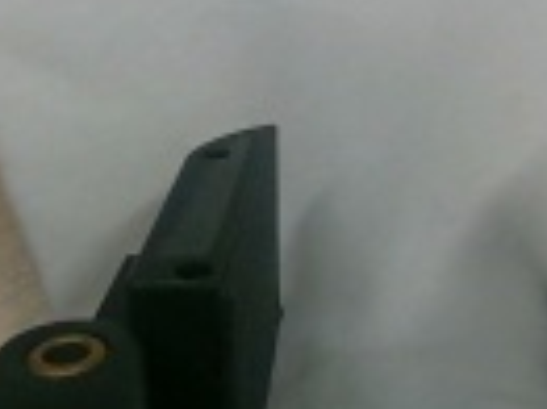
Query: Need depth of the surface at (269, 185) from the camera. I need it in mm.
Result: 96 mm
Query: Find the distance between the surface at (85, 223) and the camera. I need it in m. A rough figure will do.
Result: 0.10 m
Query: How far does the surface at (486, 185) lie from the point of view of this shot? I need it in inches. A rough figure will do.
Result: 4 in
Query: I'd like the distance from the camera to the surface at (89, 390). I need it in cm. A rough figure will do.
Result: 6 cm
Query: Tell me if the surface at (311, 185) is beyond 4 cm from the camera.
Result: yes
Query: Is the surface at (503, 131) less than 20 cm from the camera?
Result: yes
